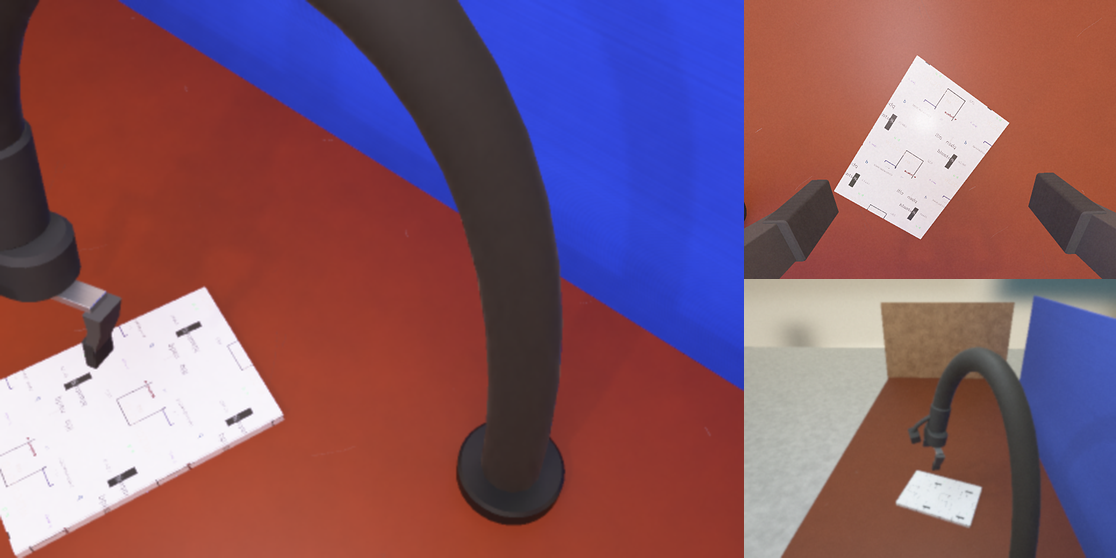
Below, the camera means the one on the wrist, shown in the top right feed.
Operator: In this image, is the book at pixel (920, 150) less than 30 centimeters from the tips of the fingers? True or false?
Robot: True
